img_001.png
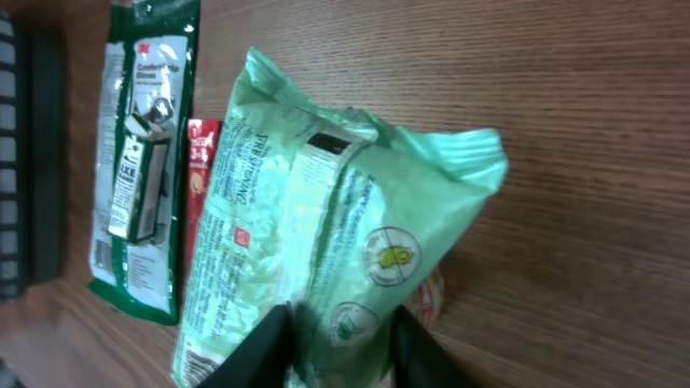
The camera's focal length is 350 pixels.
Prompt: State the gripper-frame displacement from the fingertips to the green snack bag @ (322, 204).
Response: Left: 0.4cm / up: 3.4cm / forward: 0.2cm.

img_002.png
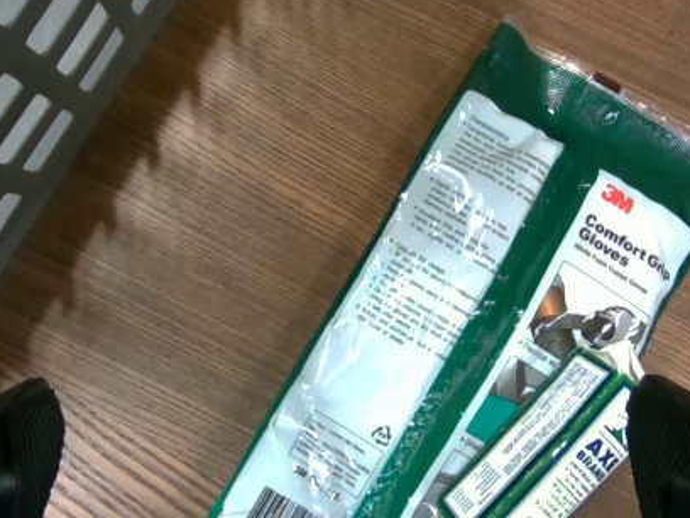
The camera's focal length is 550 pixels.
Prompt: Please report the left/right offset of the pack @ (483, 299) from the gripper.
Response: Right: 5.8cm.

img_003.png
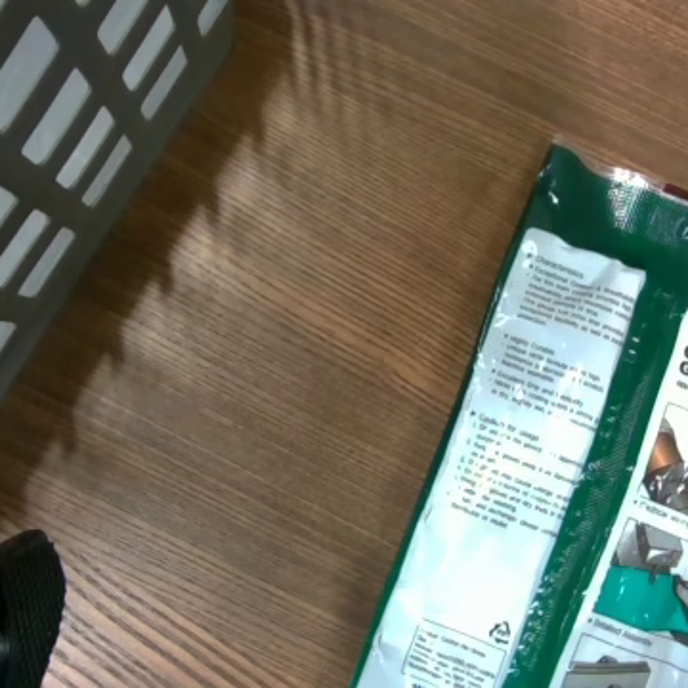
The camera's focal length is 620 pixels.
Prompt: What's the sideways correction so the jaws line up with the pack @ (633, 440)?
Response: Right: 9.6cm.

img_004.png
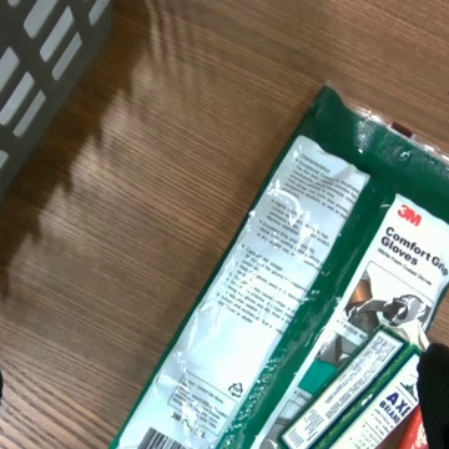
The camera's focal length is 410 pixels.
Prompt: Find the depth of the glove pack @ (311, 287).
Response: ~23.6cm.

